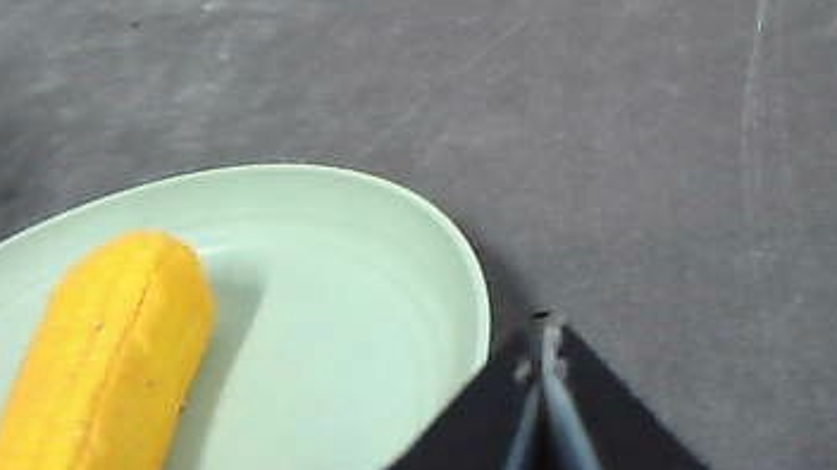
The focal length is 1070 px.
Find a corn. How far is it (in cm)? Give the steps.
Pixel: (91, 402)
Endpoints: (11, 390), (168, 448)
Size in the image = √((168 - 11)² + (448 - 390)²) = 167 px
True size ≈ 4.0 cm
Distance from the camera = focal length · true size / size in the image = 1070 · 4.0 / 167 = 25.6 cm
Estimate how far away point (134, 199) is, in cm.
35.9
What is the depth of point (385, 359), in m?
0.30
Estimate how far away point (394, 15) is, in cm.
49.5
